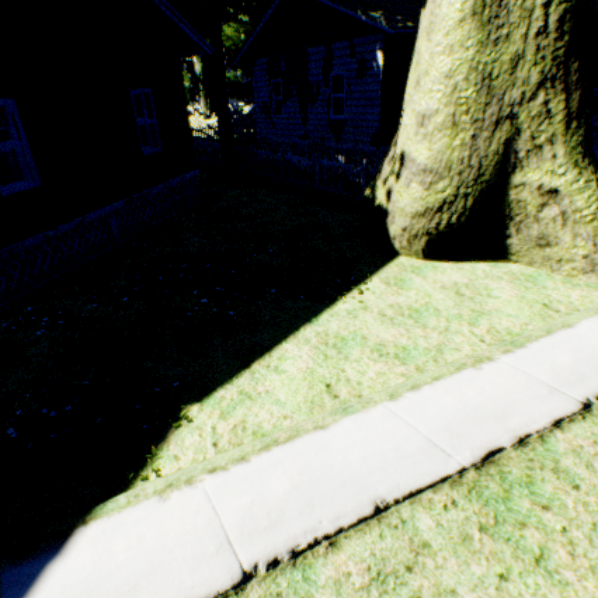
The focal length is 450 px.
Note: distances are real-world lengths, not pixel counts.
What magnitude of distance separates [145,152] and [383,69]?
8667 millimetres

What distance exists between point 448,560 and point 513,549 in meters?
0.52

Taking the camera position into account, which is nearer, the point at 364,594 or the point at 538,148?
the point at 364,594

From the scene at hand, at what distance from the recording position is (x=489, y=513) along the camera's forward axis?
3.70m

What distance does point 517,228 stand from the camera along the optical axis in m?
8.83

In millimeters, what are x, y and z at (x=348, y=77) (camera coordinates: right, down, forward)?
(1724, -8001, 17925)

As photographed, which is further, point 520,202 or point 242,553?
point 520,202

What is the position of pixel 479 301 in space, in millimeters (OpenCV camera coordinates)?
(2914, 92, 7676)

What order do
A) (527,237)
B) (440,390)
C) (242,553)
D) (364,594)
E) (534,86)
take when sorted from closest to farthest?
(364,594)
(242,553)
(440,390)
(534,86)
(527,237)

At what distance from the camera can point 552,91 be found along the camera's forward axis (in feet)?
26.7

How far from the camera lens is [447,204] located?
901 centimetres

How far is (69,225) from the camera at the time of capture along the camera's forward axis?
993 centimetres

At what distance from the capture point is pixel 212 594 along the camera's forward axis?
3.07 m

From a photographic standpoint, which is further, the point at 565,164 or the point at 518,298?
the point at 565,164

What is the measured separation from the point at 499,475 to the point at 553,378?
6.24 feet

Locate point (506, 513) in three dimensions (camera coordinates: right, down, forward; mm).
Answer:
(1710, 1797, 3701)

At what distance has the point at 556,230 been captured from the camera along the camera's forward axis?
8358 millimetres

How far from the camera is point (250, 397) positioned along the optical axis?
17.9 feet

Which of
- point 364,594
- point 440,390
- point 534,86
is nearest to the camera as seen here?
point 364,594

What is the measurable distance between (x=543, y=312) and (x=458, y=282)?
157 cm

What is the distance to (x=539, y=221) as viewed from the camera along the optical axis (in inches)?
337

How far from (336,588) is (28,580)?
2.43 m

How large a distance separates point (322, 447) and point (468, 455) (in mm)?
1399
